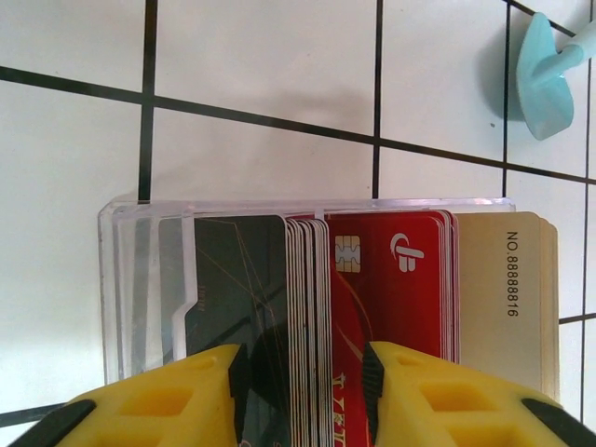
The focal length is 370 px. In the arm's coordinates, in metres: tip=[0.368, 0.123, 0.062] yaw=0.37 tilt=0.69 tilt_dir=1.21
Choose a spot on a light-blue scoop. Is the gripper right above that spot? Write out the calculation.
Light-blue scoop: at (543, 88)
Where the gripper would land: (238, 323)
Offset right in the image ~ 0.192 m
Offset up in the image ~ 0.120 m
Image right, in the arm's axes = (cos(yaw), sin(yaw)) = (cos(0.37), sin(0.37)) = (0.932, 0.362)
Image up, in the arm's axes = (-sin(yaw), cos(yaw)) = (-0.362, 0.932)
Move = offset right * image right + offset up * image up = 0.192 * (0.932, 0.362) + 0.120 * (-0.362, 0.932) = (0.136, 0.181) m
Goal = tip + move = (0.368, 0.123) + (0.136, 0.181) = (0.504, 0.304) m
Distance to move = sqrt(0.136**2 + 0.181**2) = 0.226 m
Lined up (within 0.02 m)? 0.226 >= 0.02, so no
